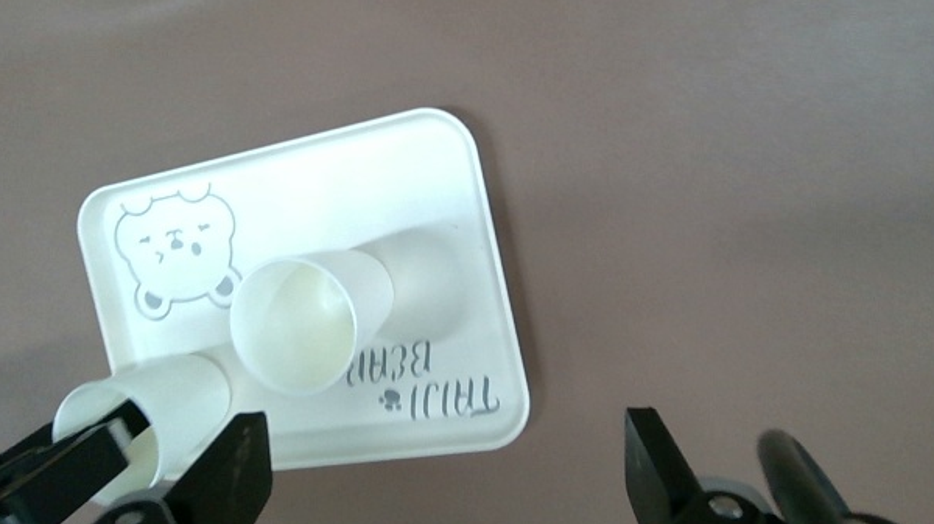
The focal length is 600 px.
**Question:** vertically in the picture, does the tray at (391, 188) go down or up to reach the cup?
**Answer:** down

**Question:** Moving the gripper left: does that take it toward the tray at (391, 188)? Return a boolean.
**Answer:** true

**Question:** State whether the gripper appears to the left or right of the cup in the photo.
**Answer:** right

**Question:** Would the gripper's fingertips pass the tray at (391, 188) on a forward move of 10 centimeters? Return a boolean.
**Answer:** false

